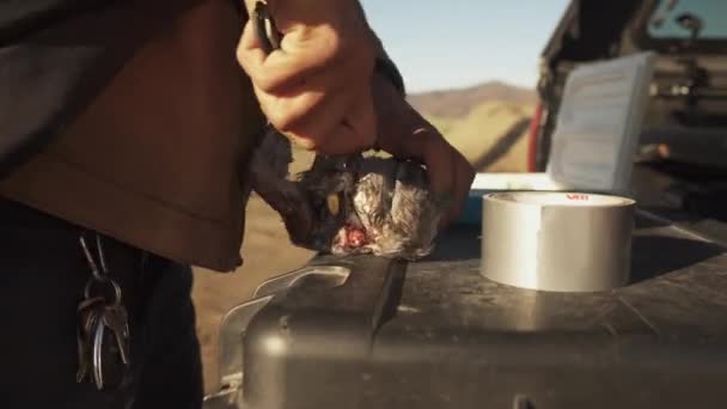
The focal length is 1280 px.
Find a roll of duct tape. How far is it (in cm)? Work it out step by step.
Position in the image: (557, 240)
Opposite edges: (482, 237), (630, 244)
Size in the image = sqrt((630 - 482)^2 + (244 - 237)^2) = 148 px
Physical size: about 11.8 cm
Distance = focal length * physical size / size in the image = 1280 * 11.8 / 148 = 102.1 cm
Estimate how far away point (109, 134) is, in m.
0.985
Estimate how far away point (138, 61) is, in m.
0.994
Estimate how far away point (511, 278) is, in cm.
104.5
